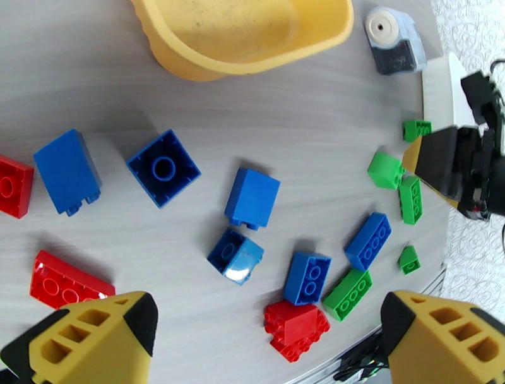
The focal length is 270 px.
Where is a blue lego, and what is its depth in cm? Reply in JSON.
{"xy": [255, 189], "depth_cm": 19.9}
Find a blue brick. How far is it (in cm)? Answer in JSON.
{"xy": [65, 165], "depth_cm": 11.5}
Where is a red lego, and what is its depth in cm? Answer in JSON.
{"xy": [59, 284], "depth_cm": 12.1}
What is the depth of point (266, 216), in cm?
20.6
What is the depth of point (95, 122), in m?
0.147
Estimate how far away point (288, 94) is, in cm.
22.5
